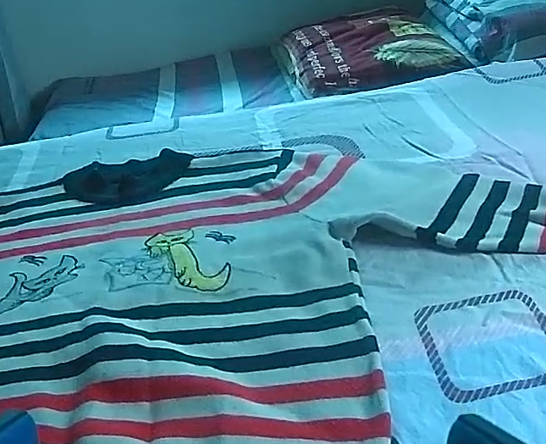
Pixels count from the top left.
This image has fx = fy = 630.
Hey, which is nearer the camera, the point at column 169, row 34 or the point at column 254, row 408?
point at column 254, row 408
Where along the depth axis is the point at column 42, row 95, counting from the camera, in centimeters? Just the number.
221.2
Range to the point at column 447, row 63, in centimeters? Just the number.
171.1
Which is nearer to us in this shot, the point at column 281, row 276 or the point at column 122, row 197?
point at column 281, row 276
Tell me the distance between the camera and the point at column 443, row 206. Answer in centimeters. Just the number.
61.9
